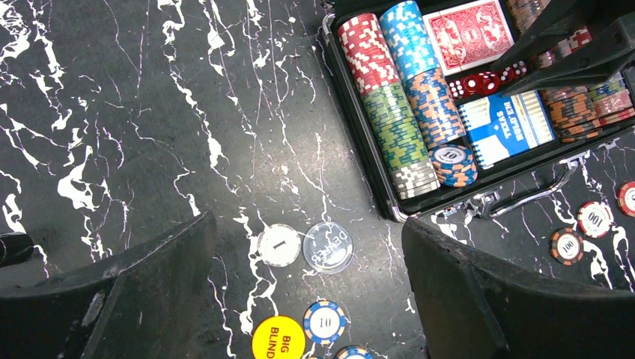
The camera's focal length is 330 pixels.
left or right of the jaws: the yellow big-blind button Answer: left
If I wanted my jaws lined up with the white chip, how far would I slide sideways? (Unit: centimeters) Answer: 2.8 left
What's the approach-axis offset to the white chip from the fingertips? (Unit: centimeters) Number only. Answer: 6.6
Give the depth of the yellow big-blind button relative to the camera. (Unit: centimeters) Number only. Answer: 29.8
